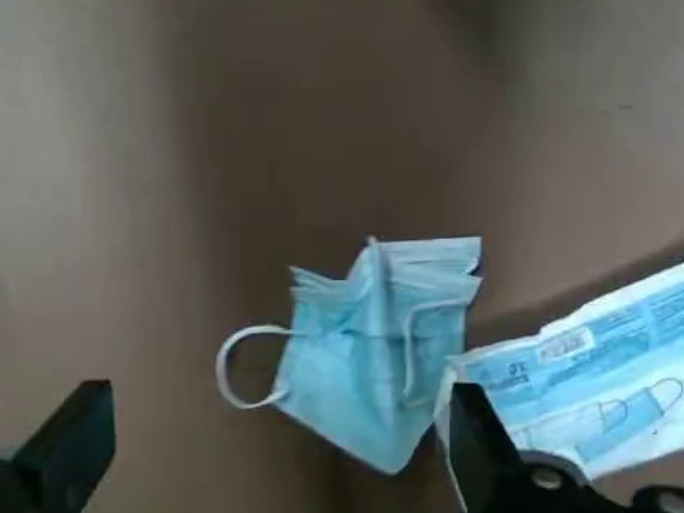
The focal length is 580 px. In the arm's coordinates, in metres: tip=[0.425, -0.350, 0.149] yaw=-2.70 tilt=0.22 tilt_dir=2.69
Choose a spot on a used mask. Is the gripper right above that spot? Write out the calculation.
Used mask: at (374, 322)
Spot straight below the gripper: (263, 219)
Error right in the picture ≈ 0.053 m
Error up in the picture ≈ -0.047 m
Picture right, in the arm's axes = (cos(yaw), sin(yaw)) = (cos(-2.70), sin(-2.70)) = (-0.904, -0.427)
Picture up, in the arm's axes = (-sin(yaw), cos(yaw)) = (0.427, -0.904)
Move = error right * picture right + error up * picture up = 0.053 * (-0.904, -0.427) + (-0.047) * (0.427, -0.904) = (-0.068, 0.020) m
Goal = tip + move = (0.425, -0.350) + (-0.068, 0.020) = (0.357, -0.330) m
Distance to move = sqrt((-0.068)^2 + 0.020^2) = 0.071 m
Lined up (within 0.02 m)? 0.071 >= 0.02, so no
